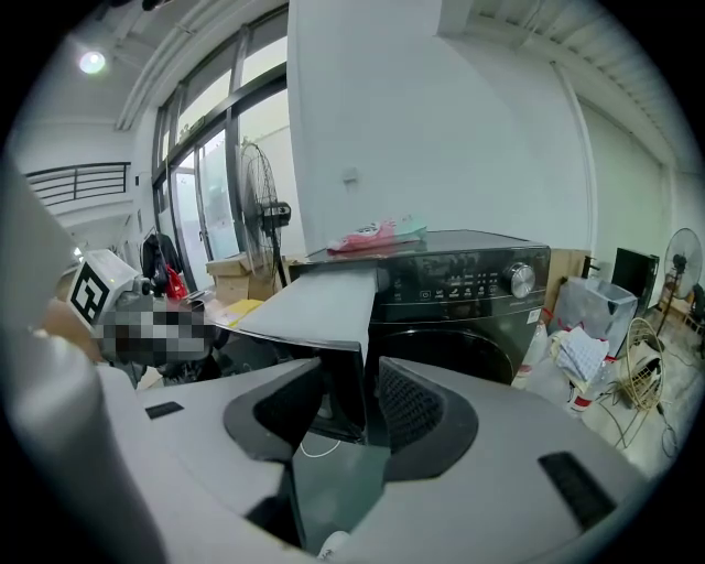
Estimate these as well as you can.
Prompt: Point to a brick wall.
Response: Not in this picture

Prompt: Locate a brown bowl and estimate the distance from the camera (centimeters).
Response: No brown bowl visible

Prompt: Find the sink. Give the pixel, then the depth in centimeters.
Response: Not in this picture

